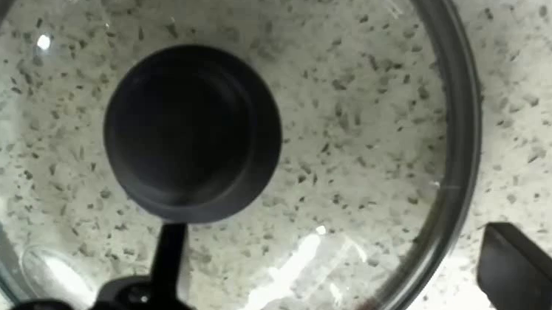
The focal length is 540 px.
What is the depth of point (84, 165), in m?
0.210
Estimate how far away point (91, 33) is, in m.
0.206
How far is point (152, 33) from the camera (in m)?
0.203
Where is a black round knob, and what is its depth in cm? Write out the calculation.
Location: (192, 133)
Edges: (103, 134), (281, 134)
Size in the image = 281 − 103 = 178 px
Real size ≈ 5.2 cm
Distance = focal length × real size / size in the image = 540 × 5.2 / 178 = 15.8 cm
